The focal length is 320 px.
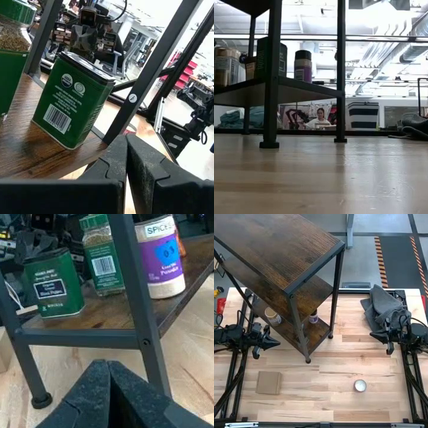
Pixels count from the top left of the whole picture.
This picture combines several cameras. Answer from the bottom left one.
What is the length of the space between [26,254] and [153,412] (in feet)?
1.615

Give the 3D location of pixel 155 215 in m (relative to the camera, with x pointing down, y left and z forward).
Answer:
(-0.112, -0.050, 0.346)

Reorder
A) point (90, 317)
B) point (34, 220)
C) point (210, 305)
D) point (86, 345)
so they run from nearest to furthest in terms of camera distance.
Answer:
point (86, 345), point (90, 317), point (34, 220), point (210, 305)

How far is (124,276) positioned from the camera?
0.292 meters

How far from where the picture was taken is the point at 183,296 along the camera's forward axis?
14.63 inches

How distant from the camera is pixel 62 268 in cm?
41.3

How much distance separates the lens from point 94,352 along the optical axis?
1.823 ft

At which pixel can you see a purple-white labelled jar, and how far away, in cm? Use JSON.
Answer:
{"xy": [160, 258], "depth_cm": 35.8}

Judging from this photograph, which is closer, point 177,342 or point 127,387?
point 127,387

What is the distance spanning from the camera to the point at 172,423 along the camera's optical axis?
0.065m

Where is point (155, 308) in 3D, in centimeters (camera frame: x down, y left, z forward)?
(-1.4, -5.3, 36.2)

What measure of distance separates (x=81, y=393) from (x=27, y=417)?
1.236 feet

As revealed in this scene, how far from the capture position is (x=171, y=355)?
484mm

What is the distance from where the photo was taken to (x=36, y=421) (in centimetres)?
41.2

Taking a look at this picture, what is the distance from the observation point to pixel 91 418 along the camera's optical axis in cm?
6.6

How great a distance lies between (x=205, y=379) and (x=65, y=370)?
0.217 m

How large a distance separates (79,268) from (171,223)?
26.7 centimetres

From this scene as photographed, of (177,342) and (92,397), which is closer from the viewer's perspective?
(92,397)
